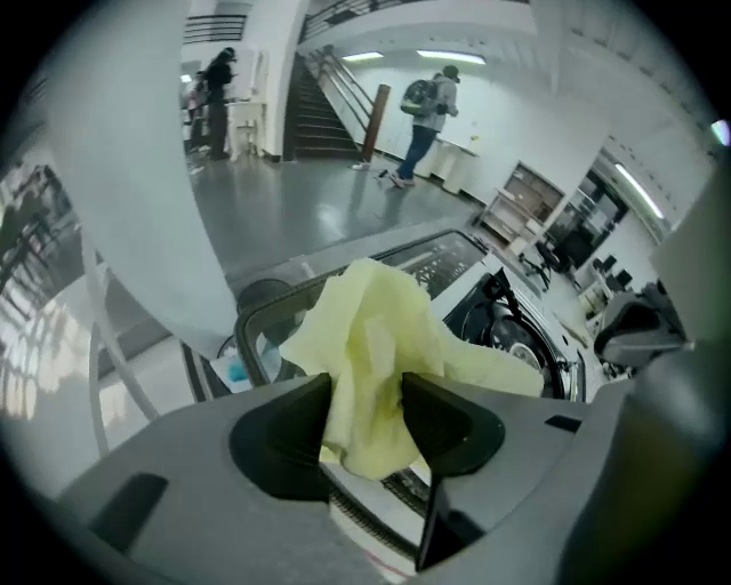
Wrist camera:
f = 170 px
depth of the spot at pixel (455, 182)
95.8 in

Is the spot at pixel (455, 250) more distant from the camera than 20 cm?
Yes

